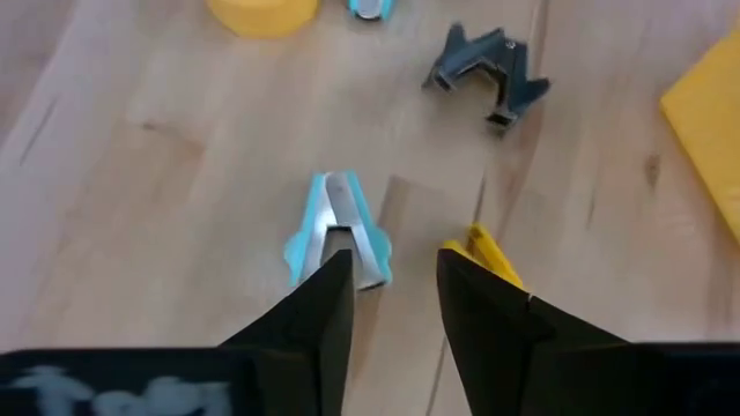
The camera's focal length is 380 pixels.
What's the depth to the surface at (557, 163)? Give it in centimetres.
It's 18.7 cm away.

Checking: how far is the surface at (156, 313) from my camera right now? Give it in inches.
The depth is 6.4 in.

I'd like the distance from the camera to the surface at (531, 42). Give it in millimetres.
It's 199 mm away.

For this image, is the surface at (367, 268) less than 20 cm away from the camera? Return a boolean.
True

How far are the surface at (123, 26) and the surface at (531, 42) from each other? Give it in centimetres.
~21.1 cm

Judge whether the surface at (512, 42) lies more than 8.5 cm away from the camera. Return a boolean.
True

